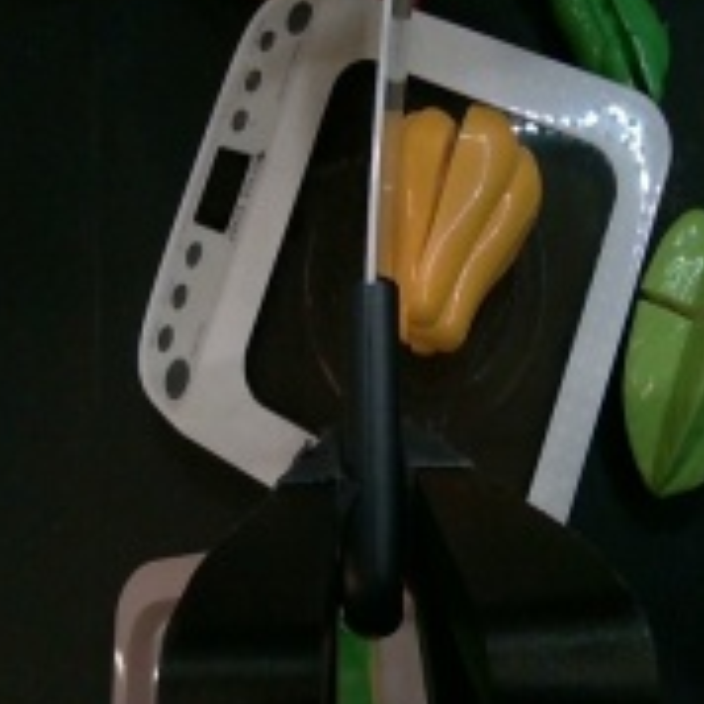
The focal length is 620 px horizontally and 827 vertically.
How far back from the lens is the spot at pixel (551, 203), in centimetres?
Around 23.6 centimetres
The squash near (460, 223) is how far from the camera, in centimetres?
Around 20.7 centimetres
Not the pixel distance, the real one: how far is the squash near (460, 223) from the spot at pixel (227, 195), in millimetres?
Around 110 millimetres
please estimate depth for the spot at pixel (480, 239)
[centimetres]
Around 21.0 centimetres
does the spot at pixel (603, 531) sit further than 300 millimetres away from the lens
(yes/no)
No
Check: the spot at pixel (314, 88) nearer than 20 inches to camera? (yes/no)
Yes
